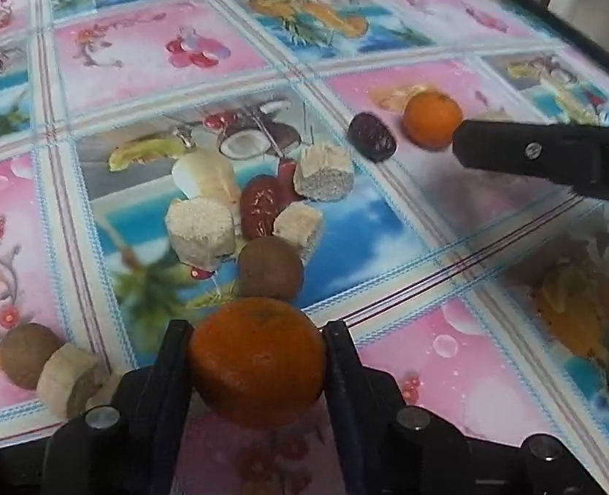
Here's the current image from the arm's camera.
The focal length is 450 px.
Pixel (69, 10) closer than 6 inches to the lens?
no
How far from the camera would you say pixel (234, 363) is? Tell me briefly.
About 4.0 inches.
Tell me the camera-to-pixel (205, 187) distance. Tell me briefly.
Close to 7.5 inches.
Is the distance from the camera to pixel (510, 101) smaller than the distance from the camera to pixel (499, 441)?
no
